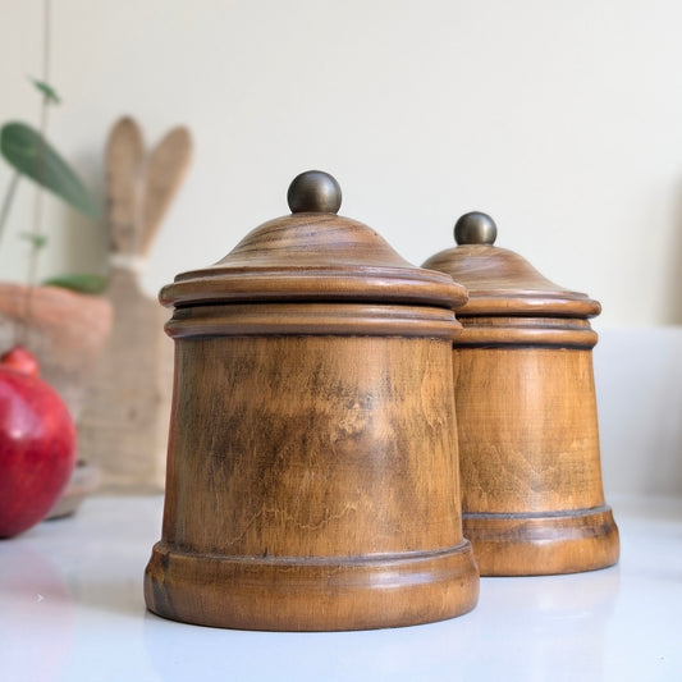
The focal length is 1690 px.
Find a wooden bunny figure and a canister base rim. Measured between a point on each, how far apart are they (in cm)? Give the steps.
Wooden bunny figure: pixel (136, 316), depth ≈ 137.1 cm
Canister base rim: pixel (311, 589), depth ≈ 62.5 cm
Gap across the image ≈ 19.1 cm
Depth gap = 137.1 - 62.5 = 74.6 cm
Distance = sqrt(gap across the image^2 + depth gap^2) = sqrt(19.1^2 + 74.6^2) = 77.0 cm
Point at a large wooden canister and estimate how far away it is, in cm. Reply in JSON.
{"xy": [314, 433], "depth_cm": 63.2}
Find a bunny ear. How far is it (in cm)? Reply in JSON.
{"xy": [124, 183], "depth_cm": 138.4}
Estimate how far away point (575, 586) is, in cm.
73.3
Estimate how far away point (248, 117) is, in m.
1.337
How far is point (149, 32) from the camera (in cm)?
139.2
